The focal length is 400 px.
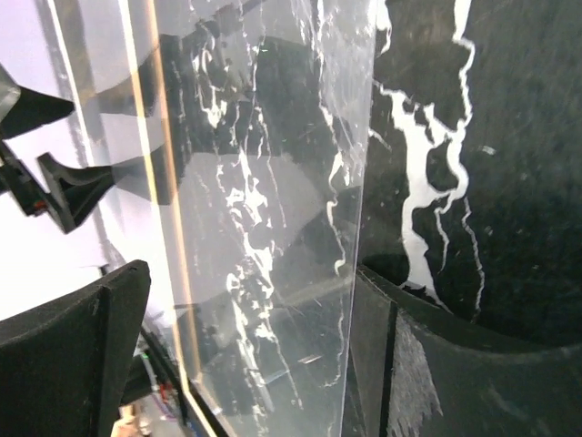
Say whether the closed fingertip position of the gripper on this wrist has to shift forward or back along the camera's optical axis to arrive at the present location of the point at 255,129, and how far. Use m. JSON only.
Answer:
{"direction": "forward", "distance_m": 0.034}

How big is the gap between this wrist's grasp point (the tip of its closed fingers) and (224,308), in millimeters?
140

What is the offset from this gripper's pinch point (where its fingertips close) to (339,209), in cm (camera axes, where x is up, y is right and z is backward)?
(2.2, 3.7, -0.3)

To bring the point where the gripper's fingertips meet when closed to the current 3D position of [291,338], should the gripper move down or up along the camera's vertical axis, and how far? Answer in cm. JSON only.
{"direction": "down", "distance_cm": 4.4}

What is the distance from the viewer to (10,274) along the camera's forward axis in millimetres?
699

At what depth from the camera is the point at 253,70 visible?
0.561ft

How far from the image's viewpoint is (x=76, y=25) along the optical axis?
0.393 meters

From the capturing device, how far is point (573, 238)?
0.091 m

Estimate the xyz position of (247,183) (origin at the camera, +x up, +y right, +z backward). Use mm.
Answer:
(18, -22, -202)

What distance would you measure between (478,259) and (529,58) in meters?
0.051

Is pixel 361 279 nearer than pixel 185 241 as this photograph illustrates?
Yes

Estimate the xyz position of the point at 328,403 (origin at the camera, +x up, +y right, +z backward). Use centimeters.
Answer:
(-9.2, 1.9, -19.7)

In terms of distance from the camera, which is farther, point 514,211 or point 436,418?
point 514,211

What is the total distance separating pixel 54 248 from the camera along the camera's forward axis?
73.2 centimetres

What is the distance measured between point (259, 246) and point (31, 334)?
5.51 inches

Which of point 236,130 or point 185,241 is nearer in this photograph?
point 236,130

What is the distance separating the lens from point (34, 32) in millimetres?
624

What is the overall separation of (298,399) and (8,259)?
707mm

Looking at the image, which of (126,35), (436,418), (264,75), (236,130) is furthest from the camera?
(126,35)

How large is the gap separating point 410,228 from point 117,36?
28.5 centimetres

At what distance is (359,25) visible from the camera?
121 mm

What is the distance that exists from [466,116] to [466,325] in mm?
52

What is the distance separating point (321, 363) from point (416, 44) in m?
0.146

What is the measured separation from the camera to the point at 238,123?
192 mm

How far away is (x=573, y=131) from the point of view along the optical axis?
8.5 centimetres

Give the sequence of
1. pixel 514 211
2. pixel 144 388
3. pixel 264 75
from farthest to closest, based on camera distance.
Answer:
1. pixel 144 388
2. pixel 264 75
3. pixel 514 211

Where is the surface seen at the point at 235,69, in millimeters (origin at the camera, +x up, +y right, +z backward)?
(69, -26, -182)
